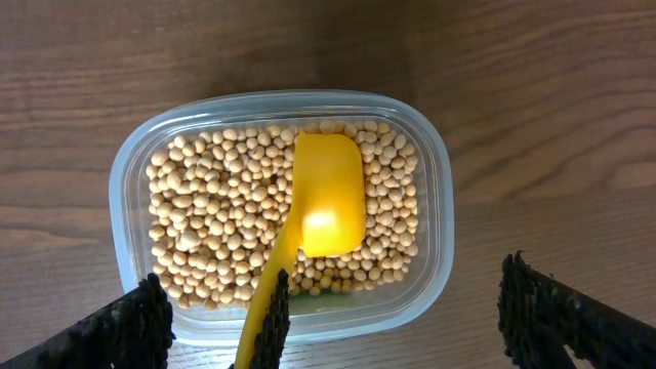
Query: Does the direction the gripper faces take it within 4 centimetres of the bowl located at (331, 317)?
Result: No.
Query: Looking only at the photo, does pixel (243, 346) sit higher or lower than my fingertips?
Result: Pixel (243, 346) is lower in the photo.
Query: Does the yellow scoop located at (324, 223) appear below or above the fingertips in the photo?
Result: In the photo, the yellow scoop located at (324, 223) is above the fingertips.
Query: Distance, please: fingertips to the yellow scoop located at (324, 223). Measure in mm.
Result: Approximately 58 millimetres.
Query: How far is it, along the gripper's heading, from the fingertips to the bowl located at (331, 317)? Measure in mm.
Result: 51 millimetres in the pointing direction.
